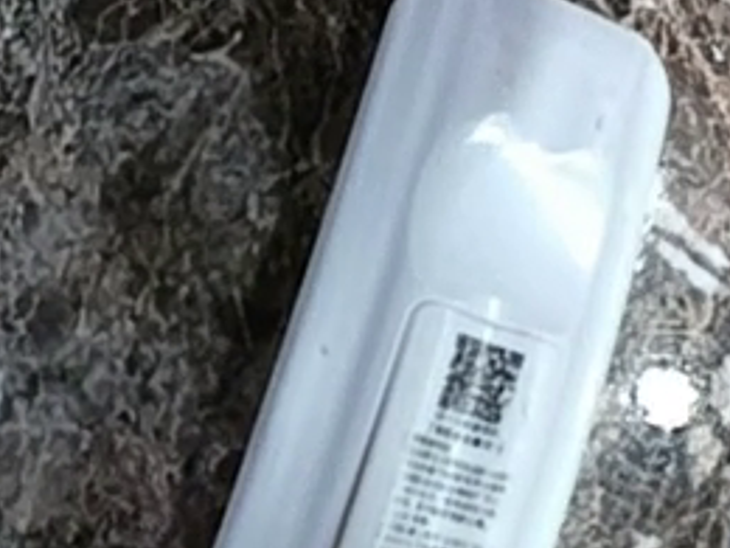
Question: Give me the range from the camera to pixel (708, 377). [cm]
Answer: The camera is 16.9 cm from pixel (708, 377).

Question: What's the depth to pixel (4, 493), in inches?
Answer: The camera is 5.4 in from pixel (4, 493).

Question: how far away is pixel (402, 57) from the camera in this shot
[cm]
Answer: It's about 14.0 cm away.

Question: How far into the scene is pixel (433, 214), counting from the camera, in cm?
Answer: It's about 13.5 cm away.

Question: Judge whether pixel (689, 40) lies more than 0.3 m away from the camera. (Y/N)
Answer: N.

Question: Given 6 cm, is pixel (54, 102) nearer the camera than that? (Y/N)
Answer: N.

